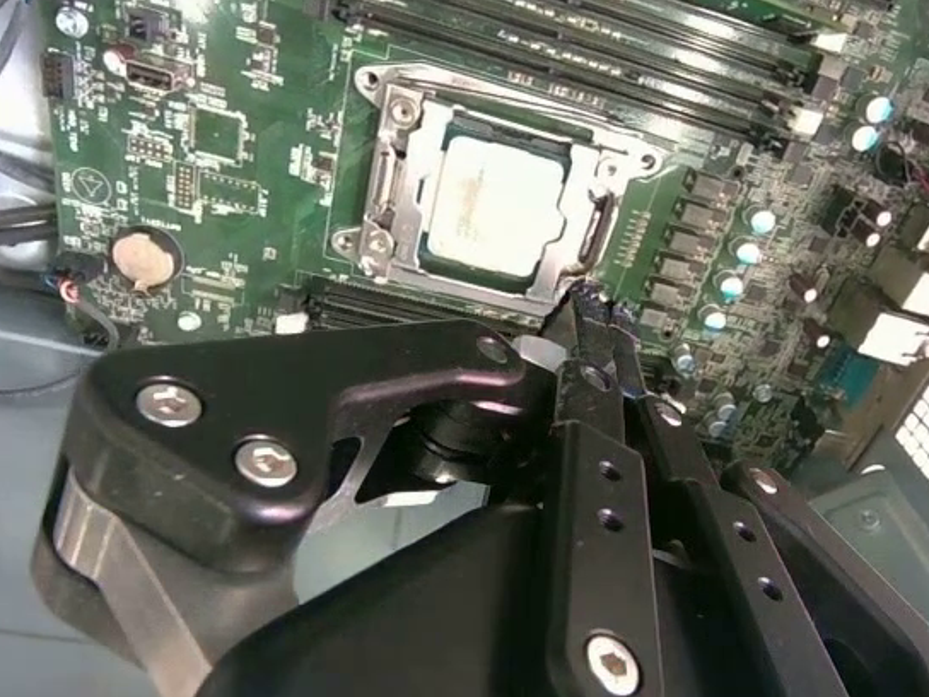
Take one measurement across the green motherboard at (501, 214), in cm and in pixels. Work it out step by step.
True size ≈ 29.9 cm
Opposite edges: (60, 214), (911, 214)
Size in the image = 911 − 60 = 851 px
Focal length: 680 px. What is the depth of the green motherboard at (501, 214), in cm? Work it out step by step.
Depth = focal length × true size / size in the image = 680 × 29.9 / 851 = 23.9 cm
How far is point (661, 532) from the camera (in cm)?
10.3
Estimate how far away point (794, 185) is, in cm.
23.7
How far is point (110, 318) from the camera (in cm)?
25.2
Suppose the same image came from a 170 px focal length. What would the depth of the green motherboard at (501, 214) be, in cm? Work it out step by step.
Depth = focal length × true size / size in the image = 170 × 29.9 / 851 = 6.0 cm
